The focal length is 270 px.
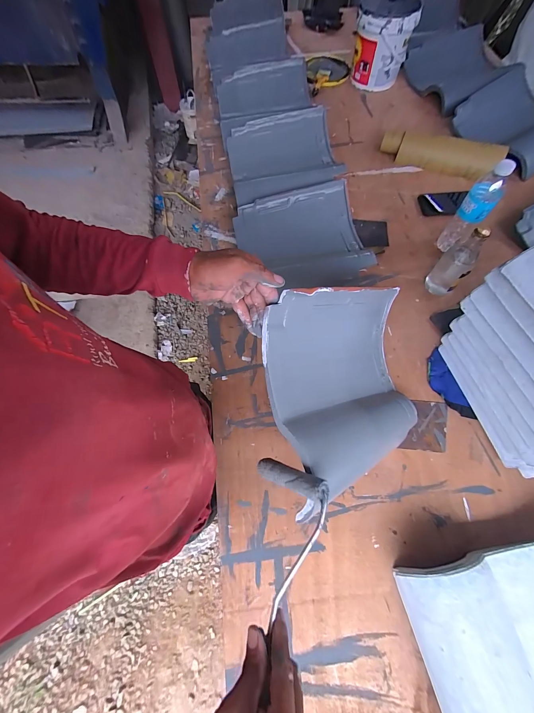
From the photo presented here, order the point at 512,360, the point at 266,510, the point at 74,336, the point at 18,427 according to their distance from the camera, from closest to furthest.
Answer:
the point at 18,427
the point at 74,336
the point at 512,360
the point at 266,510

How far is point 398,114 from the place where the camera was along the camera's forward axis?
2.935ft

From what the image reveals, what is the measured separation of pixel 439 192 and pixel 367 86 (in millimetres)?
568

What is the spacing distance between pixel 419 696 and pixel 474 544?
22.9 centimetres

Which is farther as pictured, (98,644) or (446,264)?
(98,644)

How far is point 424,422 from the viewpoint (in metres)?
0.550

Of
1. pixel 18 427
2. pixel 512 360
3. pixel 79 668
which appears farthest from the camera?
pixel 79 668

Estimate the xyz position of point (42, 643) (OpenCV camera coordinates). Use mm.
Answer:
(-859, 1100, 1041)

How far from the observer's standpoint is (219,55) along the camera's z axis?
1080mm

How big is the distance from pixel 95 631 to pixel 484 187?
6.138 ft

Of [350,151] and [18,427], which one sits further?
[350,151]

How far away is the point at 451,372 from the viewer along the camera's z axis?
0.585 meters

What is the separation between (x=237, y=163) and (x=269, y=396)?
2.582 feet

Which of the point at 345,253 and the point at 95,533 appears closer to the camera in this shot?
the point at 95,533

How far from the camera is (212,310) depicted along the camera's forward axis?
0.693 meters

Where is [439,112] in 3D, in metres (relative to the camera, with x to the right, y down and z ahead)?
(0.605, -0.851, 0.950)

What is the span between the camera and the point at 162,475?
304 mm

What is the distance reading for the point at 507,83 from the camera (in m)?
0.866

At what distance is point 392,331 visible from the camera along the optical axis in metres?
0.638

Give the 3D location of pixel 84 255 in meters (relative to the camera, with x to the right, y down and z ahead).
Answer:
(-0.221, -0.122, 0.329)

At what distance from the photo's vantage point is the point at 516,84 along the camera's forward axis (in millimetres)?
864

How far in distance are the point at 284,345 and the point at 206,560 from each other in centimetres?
115.8

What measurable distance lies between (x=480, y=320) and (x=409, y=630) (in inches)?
20.03
